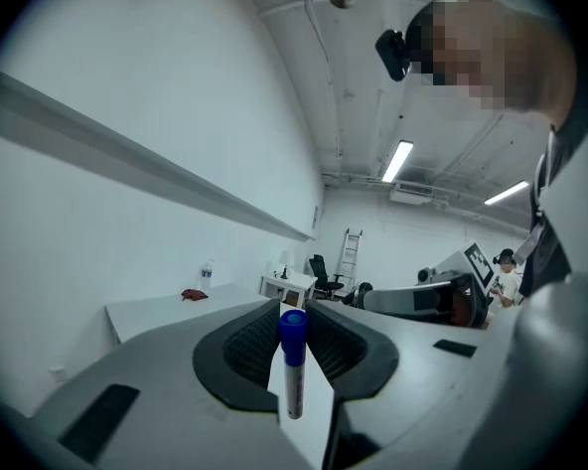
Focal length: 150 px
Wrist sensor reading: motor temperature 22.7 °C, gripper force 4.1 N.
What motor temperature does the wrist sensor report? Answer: The motor temperature is 22.7 °C.
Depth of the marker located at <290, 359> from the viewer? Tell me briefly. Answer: From where the picture was taken, the marker located at <290, 359> is about 0.10 m away.
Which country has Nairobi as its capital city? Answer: Kenya
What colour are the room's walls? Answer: The walls are white.
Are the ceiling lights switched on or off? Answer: Switched on
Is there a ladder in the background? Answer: Yes, near the back wall
